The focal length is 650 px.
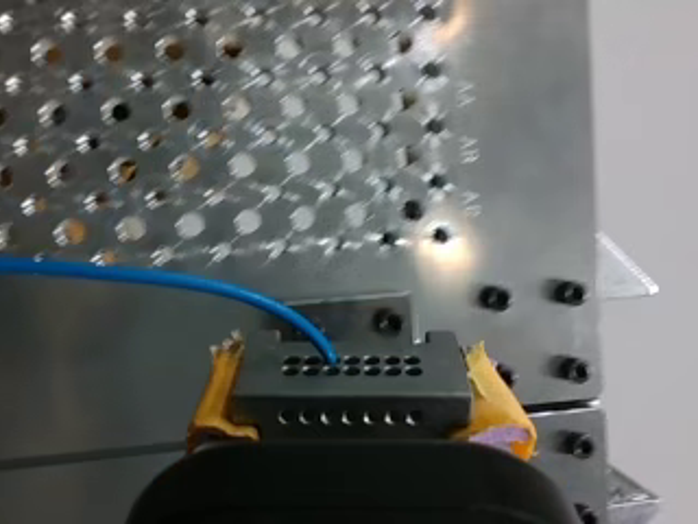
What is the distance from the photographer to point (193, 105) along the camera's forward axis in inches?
8.93

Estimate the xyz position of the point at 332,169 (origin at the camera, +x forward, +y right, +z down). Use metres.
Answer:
(0.236, -0.006, -0.033)

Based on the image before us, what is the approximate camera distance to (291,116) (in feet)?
0.76

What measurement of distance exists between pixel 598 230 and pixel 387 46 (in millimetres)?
114

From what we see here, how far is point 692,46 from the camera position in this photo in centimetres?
27.0

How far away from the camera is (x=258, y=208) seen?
23.3 cm

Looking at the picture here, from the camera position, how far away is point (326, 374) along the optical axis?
0.367 feet

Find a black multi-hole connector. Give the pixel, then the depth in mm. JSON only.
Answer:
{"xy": [354, 396], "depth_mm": 106}

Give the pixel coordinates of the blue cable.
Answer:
(90, 269)

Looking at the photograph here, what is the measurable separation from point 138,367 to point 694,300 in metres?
0.23

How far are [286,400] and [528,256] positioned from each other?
0.542 feet

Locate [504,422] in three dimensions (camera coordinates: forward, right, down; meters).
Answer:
(0.108, 0.026, 0.026)

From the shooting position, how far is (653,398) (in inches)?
11.20

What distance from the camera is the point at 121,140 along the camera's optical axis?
22.4cm

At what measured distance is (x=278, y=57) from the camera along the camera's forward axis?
23.0 cm

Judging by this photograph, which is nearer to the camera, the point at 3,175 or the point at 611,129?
the point at 3,175

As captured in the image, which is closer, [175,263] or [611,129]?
[175,263]

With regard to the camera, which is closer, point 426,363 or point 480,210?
point 426,363
